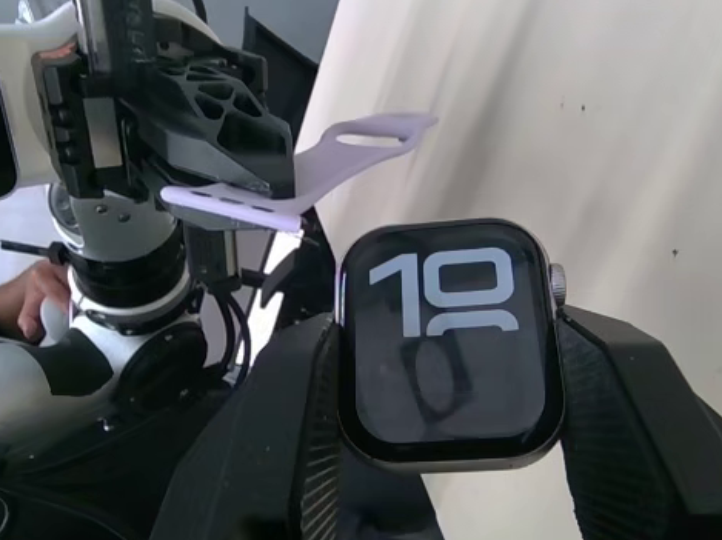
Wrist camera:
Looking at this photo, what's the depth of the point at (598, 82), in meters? 0.200 meters
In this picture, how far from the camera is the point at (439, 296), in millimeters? 93 millimeters
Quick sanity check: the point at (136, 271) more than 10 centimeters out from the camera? Yes
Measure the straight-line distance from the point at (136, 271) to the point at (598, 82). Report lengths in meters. 0.241 meters
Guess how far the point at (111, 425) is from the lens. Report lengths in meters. 0.358 meters
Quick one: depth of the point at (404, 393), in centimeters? 8.8 centimeters
